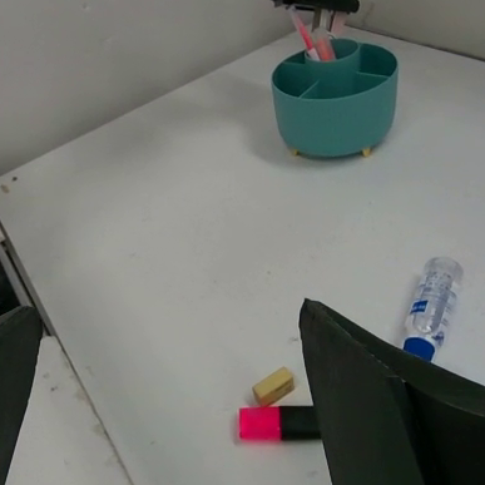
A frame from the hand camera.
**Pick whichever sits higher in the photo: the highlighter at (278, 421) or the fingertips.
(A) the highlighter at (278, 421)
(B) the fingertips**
(B)

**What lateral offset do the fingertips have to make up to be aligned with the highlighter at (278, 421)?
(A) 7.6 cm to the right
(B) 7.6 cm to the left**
(A)

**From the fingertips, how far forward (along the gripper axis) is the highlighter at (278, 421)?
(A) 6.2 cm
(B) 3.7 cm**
(A)

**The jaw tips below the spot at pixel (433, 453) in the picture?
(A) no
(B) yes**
(A)

